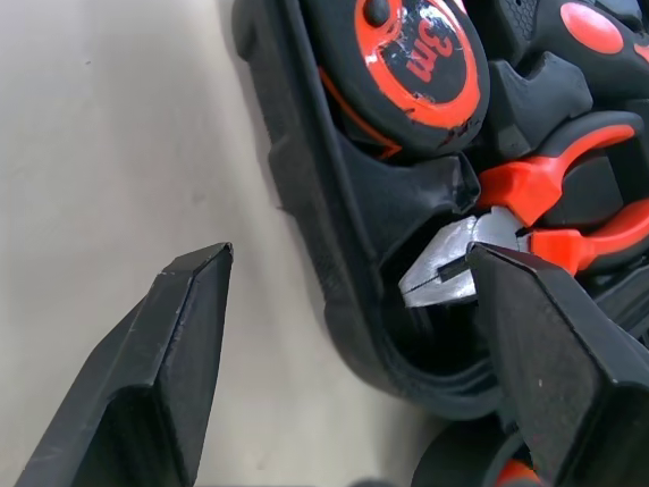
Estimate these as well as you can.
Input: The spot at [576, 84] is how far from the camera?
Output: The depth is 5.7 in.
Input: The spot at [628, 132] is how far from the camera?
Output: The depth is 6.1 in.
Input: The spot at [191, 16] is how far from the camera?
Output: The depth is 4.9 in.
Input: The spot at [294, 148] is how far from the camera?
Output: The depth is 4.4 in.
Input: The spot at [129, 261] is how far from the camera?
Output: The depth is 4.2 in.
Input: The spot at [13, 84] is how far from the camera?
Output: The depth is 4.0 in.
